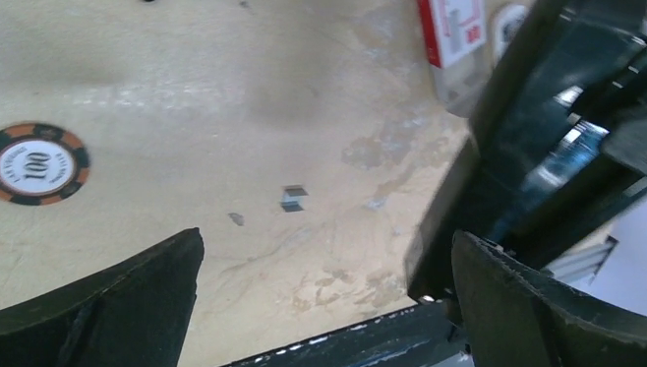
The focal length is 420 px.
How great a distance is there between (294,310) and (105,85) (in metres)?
0.225

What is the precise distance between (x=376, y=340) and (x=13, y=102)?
1.224ft

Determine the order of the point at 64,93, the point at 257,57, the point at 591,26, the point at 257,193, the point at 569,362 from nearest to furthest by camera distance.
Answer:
the point at 569,362 → the point at 591,26 → the point at 64,93 → the point at 257,57 → the point at 257,193

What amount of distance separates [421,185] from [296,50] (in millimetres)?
167

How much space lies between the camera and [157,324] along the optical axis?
115mm

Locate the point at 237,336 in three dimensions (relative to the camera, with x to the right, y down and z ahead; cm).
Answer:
(-6.4, 11.4, 32.6)

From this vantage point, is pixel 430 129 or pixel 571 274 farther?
pixel 571 274

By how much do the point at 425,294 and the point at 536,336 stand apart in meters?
0.117

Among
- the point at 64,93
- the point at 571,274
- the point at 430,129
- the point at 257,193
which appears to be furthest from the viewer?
the point at 571,274

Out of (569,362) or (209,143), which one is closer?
(569,362)

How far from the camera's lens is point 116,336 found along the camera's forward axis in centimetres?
9.5

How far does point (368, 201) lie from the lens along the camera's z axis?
0.319 m

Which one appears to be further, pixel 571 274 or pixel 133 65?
pixel 571 274

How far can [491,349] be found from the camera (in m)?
0.107

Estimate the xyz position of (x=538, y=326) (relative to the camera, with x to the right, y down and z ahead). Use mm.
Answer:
(42, 28, 81)

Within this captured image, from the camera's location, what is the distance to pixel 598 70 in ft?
0.402

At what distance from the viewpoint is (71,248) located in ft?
0.725

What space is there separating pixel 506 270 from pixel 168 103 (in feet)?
0.553

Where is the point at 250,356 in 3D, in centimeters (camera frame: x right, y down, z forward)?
(-5.8, 13.9, 34.8)

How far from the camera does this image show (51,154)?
0.190 m

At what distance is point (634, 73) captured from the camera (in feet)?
0.405

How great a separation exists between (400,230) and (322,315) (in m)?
0.099

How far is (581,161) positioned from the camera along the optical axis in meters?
0.145
